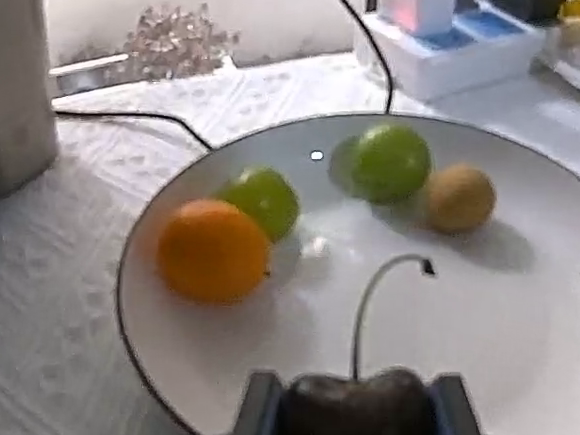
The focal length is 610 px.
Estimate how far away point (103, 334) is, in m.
0.199
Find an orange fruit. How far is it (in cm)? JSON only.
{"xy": [214, 252], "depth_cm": 19.1}
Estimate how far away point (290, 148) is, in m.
0.248
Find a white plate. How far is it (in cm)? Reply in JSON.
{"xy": [542, 306], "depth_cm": 21.2}
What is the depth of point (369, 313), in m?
0.208
